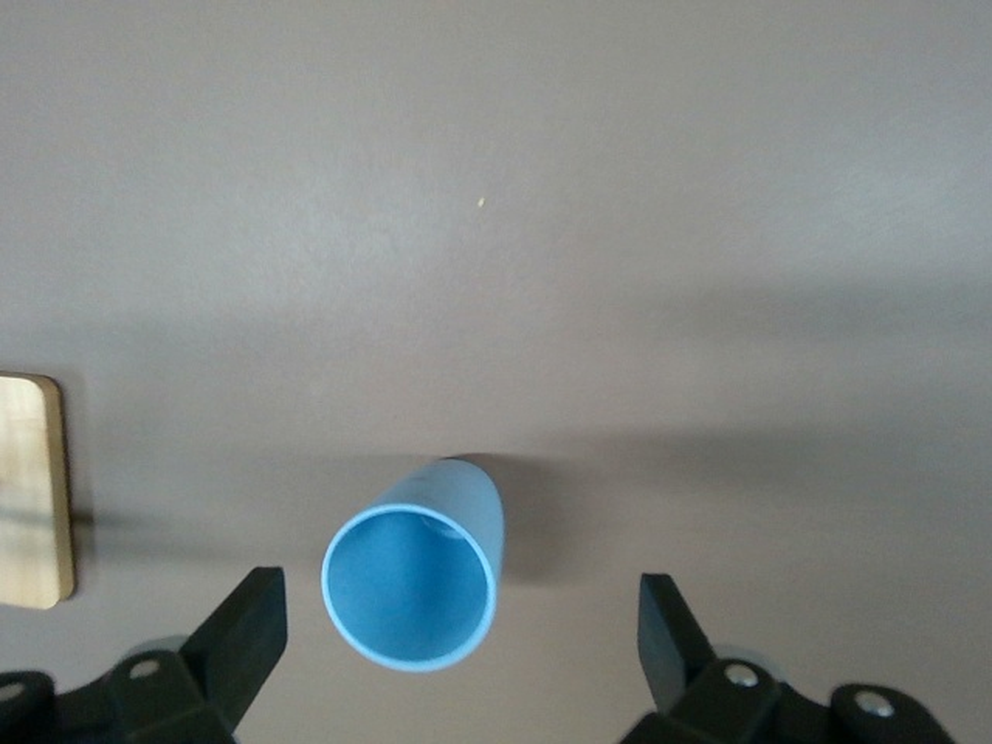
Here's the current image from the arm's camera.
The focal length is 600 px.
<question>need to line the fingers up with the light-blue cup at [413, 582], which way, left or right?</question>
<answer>left</answer>
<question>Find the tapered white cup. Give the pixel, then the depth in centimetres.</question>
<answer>I can't spot any tapered white cup.</answer>
